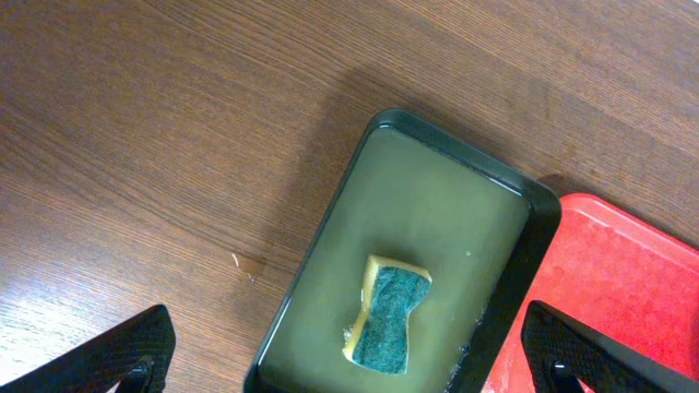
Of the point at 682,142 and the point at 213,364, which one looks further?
the point at 682,142

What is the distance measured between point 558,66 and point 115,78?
1.341ft

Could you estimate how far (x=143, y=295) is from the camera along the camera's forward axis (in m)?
0.305

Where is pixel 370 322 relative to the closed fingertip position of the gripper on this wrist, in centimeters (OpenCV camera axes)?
(1.8, 7.3, 20.8)

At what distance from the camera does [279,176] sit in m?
0.316

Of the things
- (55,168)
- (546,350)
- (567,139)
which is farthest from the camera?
(567,139)

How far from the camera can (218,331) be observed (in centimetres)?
31.3

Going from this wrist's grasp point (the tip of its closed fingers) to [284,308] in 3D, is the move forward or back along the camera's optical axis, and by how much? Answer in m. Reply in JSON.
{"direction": "forward", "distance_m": 0.215}

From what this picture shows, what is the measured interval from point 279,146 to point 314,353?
7.42 inches

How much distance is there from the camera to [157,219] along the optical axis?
12.00 inches

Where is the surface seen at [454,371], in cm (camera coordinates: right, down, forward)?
(9.8, 16.5, 33.3)

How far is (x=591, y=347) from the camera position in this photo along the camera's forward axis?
0.069 m

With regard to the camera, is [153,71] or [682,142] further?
[682,142]

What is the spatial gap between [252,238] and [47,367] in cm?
25.4

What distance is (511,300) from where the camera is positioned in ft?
1.029

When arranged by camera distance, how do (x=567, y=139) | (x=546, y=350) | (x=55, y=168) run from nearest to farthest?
1. (x=546, y=350)
2. (x=55, y=168)
3. (x=567, y=139)

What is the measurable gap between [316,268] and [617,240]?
0.992 feet

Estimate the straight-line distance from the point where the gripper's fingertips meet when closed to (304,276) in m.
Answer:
0.229

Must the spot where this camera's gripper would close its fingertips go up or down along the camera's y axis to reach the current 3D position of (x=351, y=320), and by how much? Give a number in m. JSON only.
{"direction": "down", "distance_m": 0.079}

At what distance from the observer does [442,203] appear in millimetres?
331

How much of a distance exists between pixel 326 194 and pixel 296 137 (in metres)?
0.058

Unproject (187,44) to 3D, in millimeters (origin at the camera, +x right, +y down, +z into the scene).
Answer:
(-142, -133, 305)

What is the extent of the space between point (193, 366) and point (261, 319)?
7.1cm

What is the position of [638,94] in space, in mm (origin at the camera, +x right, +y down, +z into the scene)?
(293, -105, 357)

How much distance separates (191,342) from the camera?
1.018ft

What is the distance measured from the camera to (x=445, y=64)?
33.2cm

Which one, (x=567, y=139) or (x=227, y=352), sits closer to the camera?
(x=227, y=352)
